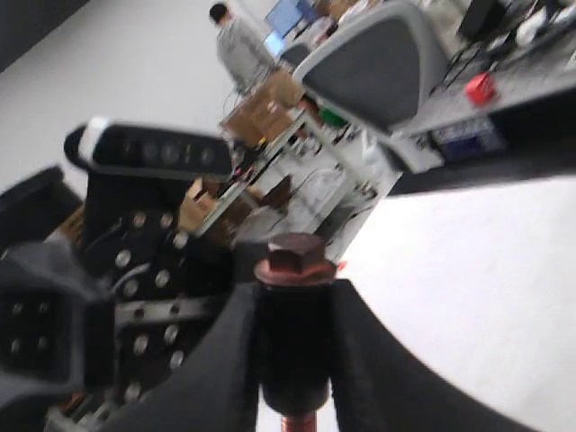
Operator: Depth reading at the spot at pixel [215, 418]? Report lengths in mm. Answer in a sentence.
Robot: The spot at pixel [215, 418] lies at roughly 71 mm from the camera.
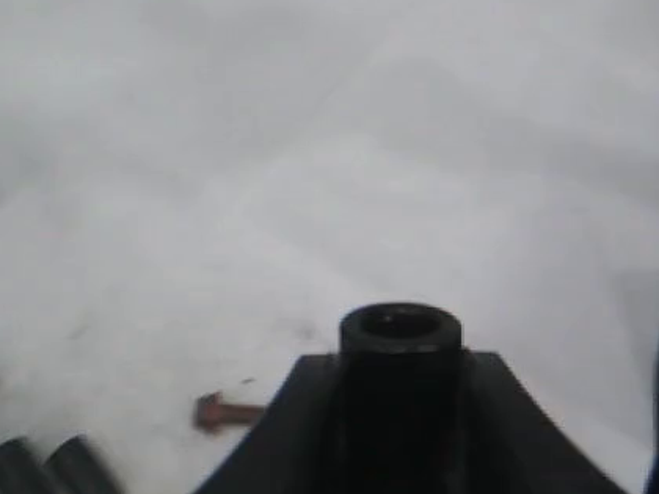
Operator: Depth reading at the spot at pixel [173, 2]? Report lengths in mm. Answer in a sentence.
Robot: The spot at pixel [173, 2] lies at roughly 690 mm from the camera.
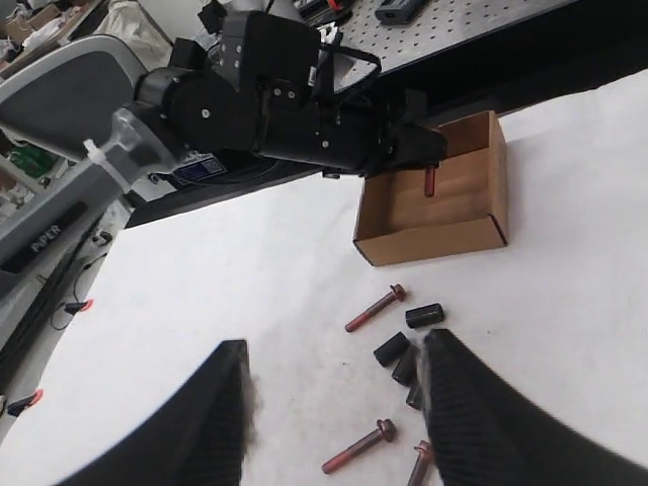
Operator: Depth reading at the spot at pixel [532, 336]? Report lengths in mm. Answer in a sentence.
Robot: The spot at pixel [532, 336] lies at roughly 415 mm from the camera.
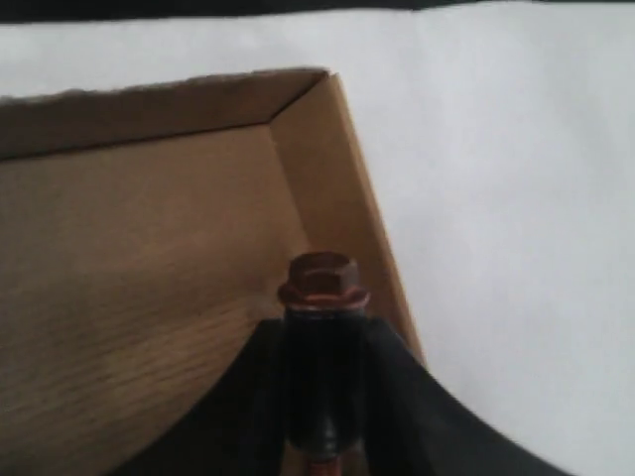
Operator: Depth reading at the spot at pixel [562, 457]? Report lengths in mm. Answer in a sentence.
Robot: The spot at pixel [562, 457] lies at roughly 227 mm from the camera.
